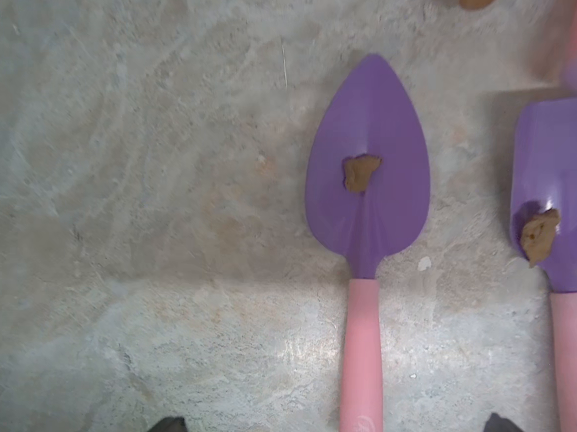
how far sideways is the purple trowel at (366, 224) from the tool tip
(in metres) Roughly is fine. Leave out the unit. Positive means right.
+0.02

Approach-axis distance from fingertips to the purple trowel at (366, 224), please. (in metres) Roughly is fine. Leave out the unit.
0.11

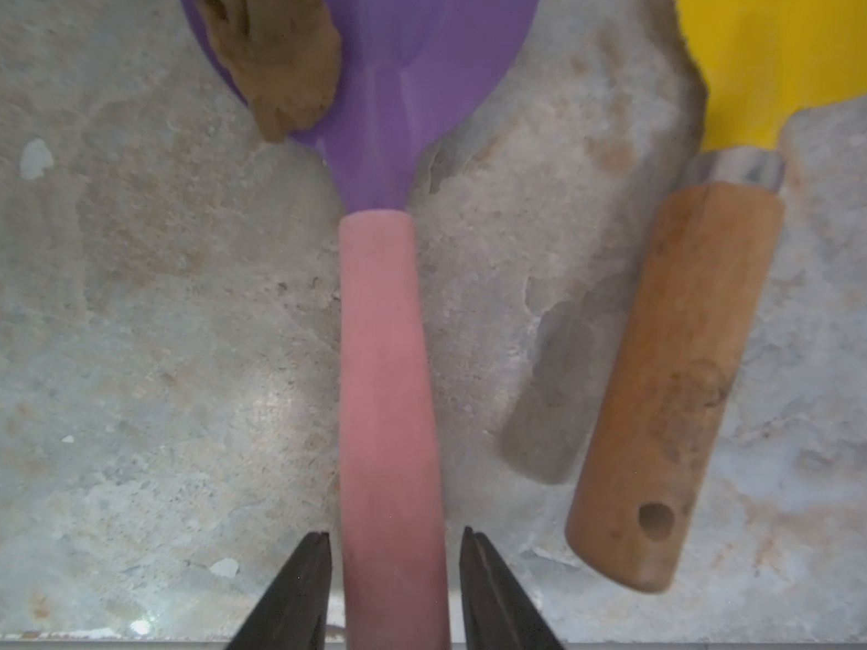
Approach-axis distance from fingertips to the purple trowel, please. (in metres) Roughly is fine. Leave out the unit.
0.03

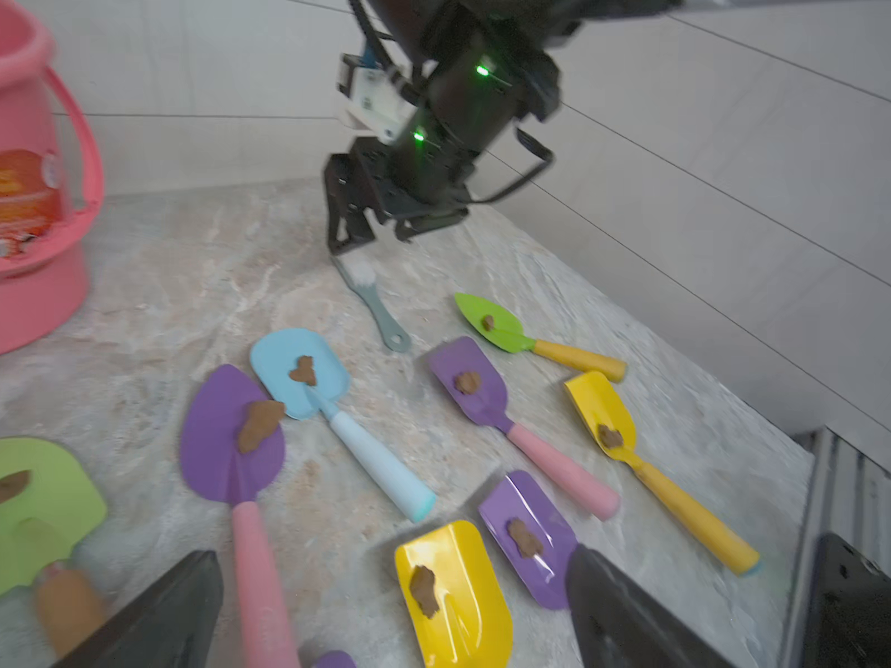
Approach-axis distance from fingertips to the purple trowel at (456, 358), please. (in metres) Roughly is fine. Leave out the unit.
0.27

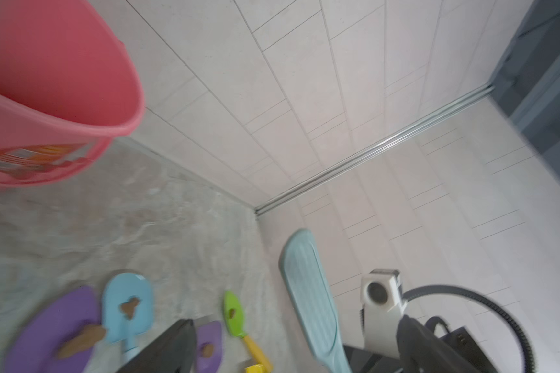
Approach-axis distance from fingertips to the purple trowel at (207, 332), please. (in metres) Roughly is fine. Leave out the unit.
0.20

